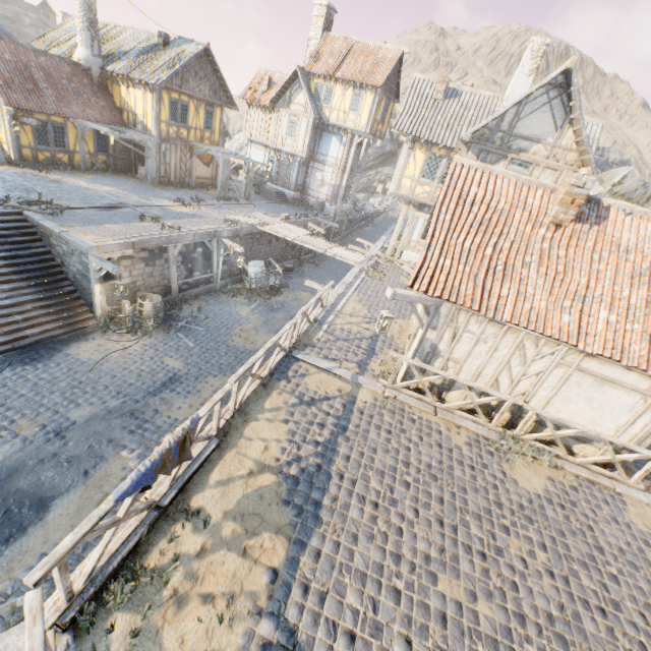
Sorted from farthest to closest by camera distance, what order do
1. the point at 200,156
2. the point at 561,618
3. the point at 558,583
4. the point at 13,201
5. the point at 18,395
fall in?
the point at 200,156 > the point at 13,201 > the point at 18,395 > the point at 558,583 > the point at 561,618

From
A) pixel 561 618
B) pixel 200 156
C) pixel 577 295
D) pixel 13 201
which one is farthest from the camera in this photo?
pixel 200 156

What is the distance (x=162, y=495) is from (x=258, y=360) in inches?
123

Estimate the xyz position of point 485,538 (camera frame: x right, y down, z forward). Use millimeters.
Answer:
(2963, 3941, 6020)

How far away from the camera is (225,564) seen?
4.63 m

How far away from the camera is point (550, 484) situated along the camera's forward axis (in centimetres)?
764

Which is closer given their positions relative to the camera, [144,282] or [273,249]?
[144,282]

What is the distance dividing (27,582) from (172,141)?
25.6 metres

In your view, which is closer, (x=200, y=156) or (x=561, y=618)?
(x=561, y=618)

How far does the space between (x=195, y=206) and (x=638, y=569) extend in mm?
23385

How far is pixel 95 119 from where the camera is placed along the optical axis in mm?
20250

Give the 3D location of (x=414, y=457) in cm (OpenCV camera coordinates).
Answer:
(199, 295, 728)

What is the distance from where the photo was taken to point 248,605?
165 inches

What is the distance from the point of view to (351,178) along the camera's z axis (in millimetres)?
30297

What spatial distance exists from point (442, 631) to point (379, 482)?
2.29m

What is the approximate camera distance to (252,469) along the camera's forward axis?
19.7ft

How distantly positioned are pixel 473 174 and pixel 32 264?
1603cm

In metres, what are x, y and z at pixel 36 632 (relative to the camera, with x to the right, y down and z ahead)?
(-2.50, 2.65, 2.81)

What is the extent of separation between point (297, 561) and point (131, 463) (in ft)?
20.6

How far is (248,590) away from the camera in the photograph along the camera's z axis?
4.44 metres

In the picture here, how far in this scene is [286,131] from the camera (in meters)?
28.0

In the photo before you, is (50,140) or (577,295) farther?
(50,140)

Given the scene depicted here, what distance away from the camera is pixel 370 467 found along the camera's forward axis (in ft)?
22.1
